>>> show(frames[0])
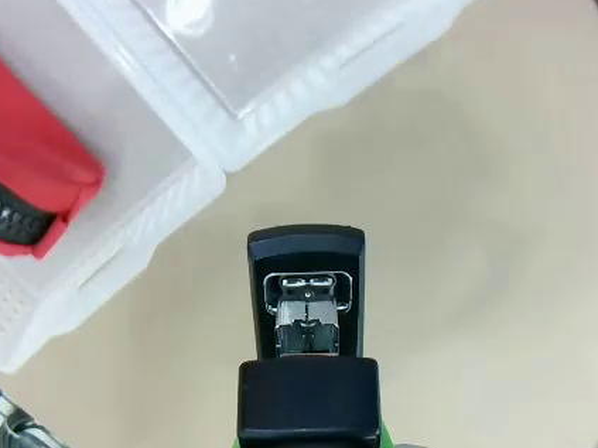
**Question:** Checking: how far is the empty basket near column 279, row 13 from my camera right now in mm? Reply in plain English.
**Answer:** Estimated at 315 mm.

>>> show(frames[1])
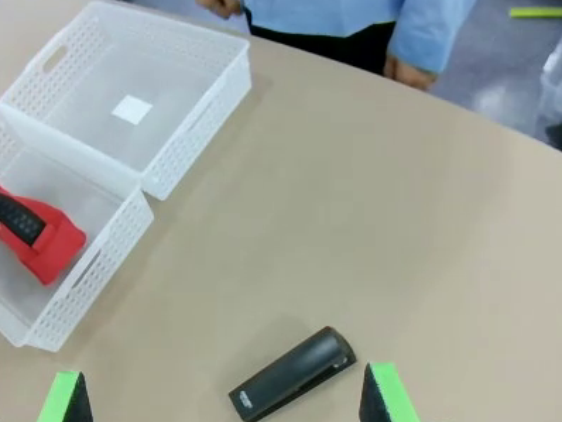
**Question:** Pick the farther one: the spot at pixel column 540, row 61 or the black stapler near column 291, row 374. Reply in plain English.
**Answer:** That's the spot at pixel column 540, row 61.

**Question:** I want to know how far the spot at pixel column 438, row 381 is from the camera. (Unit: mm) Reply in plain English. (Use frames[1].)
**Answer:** It's roughly 449 mm from the lens.

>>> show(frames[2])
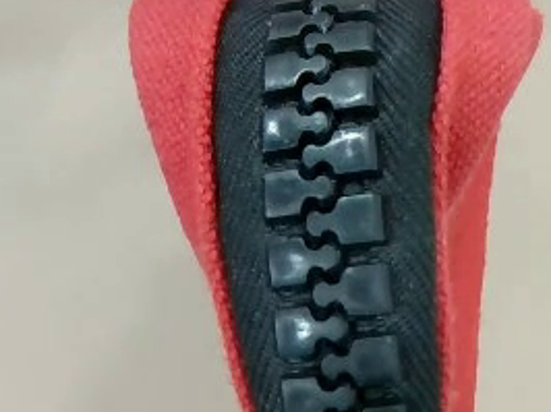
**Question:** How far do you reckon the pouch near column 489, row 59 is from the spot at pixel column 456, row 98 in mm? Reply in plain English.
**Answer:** Roughly 12 mm.

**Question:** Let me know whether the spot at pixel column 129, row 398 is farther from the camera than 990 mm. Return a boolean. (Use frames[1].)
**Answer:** False

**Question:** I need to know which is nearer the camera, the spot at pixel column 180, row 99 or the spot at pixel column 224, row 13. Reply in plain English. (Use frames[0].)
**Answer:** The spot at pixel column 180, row 99 is closer to the camera.

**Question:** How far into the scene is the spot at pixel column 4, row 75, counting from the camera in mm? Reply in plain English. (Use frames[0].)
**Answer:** Depth: 297 mm.

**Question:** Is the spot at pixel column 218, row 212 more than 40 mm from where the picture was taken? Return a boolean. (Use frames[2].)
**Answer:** True

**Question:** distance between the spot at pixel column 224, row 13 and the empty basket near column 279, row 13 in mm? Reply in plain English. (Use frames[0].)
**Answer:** Just about 35 mm.

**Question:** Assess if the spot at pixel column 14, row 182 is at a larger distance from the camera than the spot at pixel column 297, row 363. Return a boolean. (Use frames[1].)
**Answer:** True

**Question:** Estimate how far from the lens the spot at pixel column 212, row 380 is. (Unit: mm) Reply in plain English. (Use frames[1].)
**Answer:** I'd say 481 mm.

